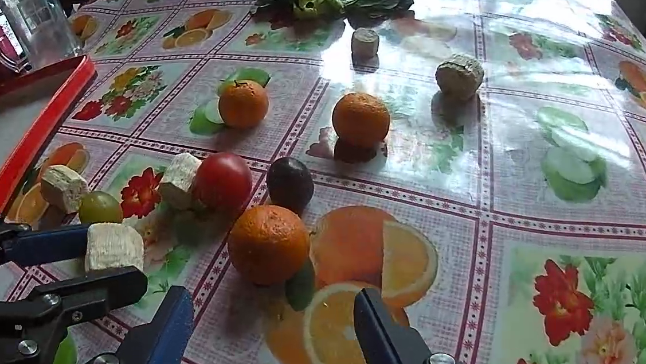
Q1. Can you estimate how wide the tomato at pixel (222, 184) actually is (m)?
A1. 0.031 metres

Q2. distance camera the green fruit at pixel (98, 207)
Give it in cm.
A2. 19.4 centimetres

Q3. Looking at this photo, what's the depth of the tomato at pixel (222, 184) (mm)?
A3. 180 millimetres

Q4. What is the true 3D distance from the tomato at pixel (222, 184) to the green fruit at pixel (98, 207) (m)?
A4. 0.081 metres

